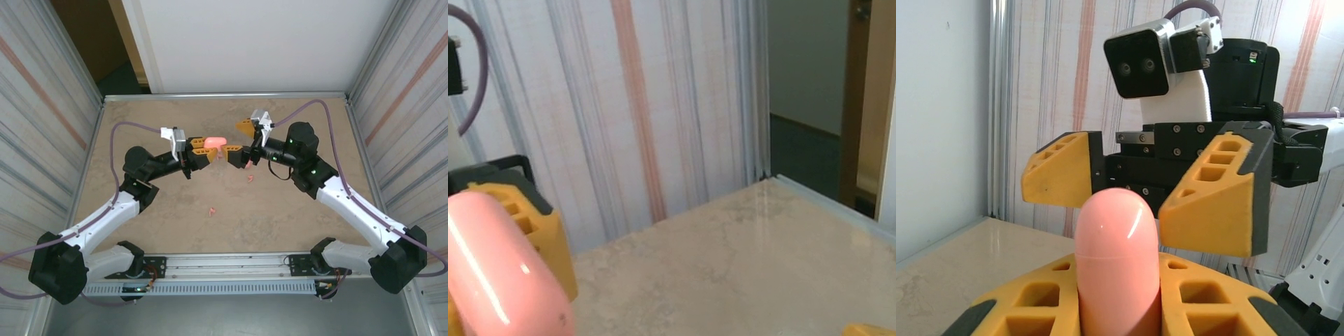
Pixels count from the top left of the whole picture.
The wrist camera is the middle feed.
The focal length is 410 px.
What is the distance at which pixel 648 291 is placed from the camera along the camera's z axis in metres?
0.615

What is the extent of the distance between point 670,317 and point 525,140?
14.95 inches

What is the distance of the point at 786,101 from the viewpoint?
10.944ft

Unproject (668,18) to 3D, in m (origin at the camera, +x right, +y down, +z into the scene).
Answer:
(-0.008, -0.264, 0.742)

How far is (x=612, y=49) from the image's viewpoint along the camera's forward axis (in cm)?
71.4

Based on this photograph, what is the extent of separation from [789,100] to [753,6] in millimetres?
2630

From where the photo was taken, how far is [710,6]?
770mm

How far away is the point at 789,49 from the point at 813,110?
1.572ft

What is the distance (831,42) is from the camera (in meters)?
2.760

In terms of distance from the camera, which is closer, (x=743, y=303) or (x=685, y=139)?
(x=743, y=303)

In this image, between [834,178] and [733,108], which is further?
[834,178]

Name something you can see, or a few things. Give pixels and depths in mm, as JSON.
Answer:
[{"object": "held case", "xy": [503, 302], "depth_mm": 86}, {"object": "marble tabletop", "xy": [703, 291], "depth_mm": 601}]

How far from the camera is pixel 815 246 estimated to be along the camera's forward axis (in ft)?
2.183

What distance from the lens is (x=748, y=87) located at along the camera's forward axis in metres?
0.849

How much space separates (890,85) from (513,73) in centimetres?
60.4

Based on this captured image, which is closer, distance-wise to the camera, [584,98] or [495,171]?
[495,171]

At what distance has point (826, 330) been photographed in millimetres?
514

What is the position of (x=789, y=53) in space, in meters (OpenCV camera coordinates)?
(0.854, -0.835, 3.128)
